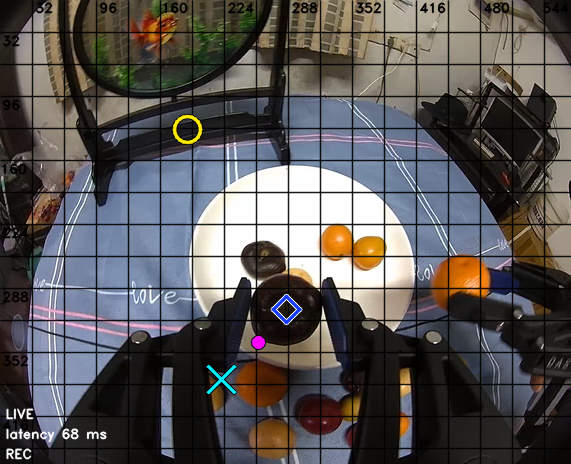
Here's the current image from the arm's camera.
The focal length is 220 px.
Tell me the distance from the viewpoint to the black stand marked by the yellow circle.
~12.8 inches.
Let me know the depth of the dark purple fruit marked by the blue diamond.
~4.2 inches.
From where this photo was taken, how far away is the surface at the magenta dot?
~7.1 inches.
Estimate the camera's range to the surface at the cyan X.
~6.7 inches.
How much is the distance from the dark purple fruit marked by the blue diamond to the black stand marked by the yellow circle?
~13.6 inches.
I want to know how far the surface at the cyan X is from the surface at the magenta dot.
~2.3 inches.
